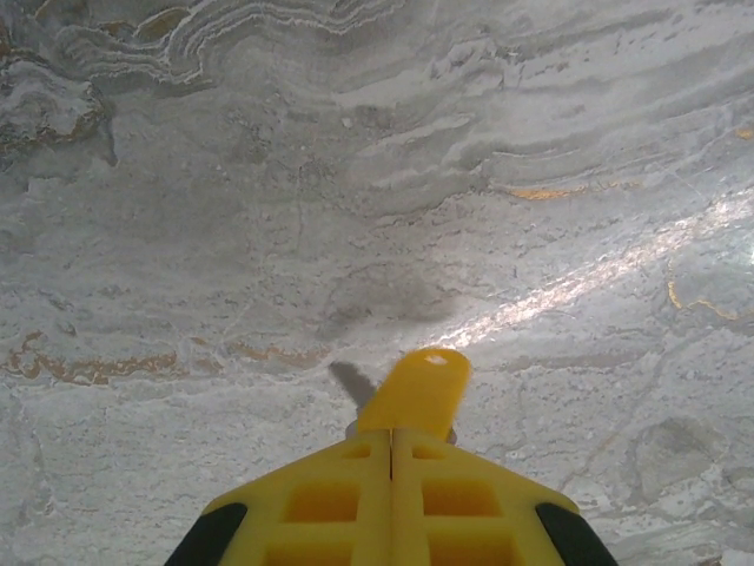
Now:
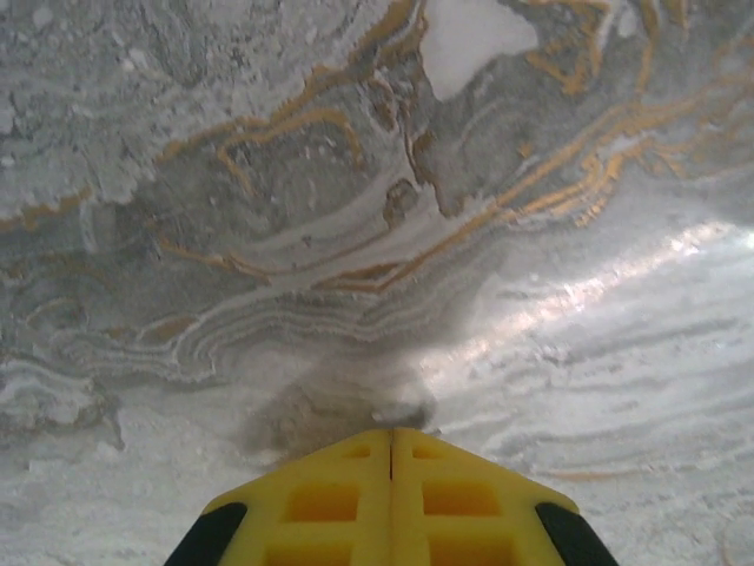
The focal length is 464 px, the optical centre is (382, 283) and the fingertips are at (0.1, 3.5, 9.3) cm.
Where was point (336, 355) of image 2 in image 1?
[310, 52]
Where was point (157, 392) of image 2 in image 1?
[149, 96]
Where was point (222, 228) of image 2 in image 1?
out of view
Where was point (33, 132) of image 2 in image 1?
out of view
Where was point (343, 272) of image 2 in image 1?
out of view
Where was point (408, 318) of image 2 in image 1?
[375, 10]
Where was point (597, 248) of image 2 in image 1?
out of view
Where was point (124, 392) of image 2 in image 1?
[119, 96]
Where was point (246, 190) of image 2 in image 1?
out of view
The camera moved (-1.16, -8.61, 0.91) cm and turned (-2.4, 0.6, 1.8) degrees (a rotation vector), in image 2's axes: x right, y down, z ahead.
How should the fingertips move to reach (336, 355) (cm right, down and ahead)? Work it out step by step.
In image 1: (310, 52)
Lens distortion: small
Corrected for the turn = (310, 52) rotated by (2.4, -0.6, -1.8) degrees = (296, 29)
Parallax in y = 29 - 355 = -326 px
Pixels from centre = 29 - 283 = -254 px
Depth = (focal length * move down - pixels from centre * move ahead) / parallax = (464 * (-8.61) - (-254) * 0.91) / (-326) = (-3995.04 - (-231.14)) / (-326) = -3763.9 / (-326) = 11.5 cm
Right of the camera = (x - centre x) * depth / focal length = (336 - 382) * 11.5 / 464 = -1.1 cm
Down from the camera = (y - centre y) * depth / focal length = (355 - 283) * 11.5 / 464 = 1.8 cm
Offset = (right, down, depth) - fingertips = (-1.1, 1.8, 11.5) - (0.1, 3.5, 9.3) = (-1.2, -1.7, 2.2) cm
Between the fingers? no
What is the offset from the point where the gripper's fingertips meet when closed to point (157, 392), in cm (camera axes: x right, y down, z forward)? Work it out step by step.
In image 1: (149, 96)
Lens distortion: small
Corrected for the turn = (149, 96) rotated by (2.4, -0.6, -1.8) degrees = (132, 80)
Parallax in y = 80 - 392 = -312 px
Pixels from centre = 80 - 283 = -203 px
Depth = (focal length * move down - pixels from centre * move ahead) / parallax = (464 * (-8.61) - (-203) * 0.91) / (-312) = (-3995.04 - (-184.73)) / (-312) = -3810.31 / (-312) = 12.2 cm
Right of the camera = (x - centre x) * depth / focal length = (157 - 382) * 12.2 / 464 = -5.9 cm
Down from the camera = (y - centre y) * depth / focal length = (392 - 283) * 12.2 / 464 = 2.9 cm
Offset = (right, down, depth) - fingertips = (-5.9, 2.9, 12.2) - (0.1, 3.5, 9.3) = (-6.0, -0.6, 2.9) cm
Between the fingers? no
